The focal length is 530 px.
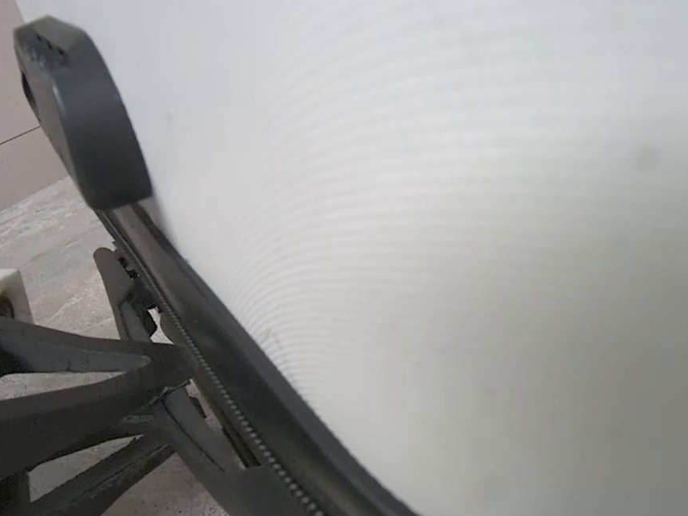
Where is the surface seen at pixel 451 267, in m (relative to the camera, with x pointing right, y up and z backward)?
(0.011, -0.001, -0.056)

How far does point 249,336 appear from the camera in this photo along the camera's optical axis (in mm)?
93

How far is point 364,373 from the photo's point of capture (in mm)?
67

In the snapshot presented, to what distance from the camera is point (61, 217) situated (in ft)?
1.71

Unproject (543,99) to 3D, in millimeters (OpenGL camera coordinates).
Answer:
(17, 12, -48)

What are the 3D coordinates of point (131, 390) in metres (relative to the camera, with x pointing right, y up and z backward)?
(-0.066, -0.039, -0.160)

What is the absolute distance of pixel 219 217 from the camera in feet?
0.29

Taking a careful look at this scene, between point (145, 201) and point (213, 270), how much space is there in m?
0.04

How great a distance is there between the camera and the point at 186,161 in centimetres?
9.4

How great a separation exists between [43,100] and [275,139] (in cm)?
7.7

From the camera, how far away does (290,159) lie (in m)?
0.07

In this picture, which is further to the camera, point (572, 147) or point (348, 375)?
point (348, 375)

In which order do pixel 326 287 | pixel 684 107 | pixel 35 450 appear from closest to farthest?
pixel 684 107 < pixel 326 287 < pixel 35 450

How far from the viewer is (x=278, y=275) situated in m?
0.08

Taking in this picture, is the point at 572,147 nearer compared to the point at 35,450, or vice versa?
the point at 572,147

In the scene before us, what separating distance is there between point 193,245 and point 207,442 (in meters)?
0.08

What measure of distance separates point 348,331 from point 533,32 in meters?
0.04

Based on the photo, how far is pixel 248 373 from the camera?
92 millimetres

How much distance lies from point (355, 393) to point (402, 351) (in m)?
0.01

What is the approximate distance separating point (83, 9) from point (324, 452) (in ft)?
0.30

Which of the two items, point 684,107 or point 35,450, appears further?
point 35,450

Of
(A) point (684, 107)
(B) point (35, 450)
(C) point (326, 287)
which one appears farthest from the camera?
(B) point (35, 450)

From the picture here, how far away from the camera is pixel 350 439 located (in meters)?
0.07
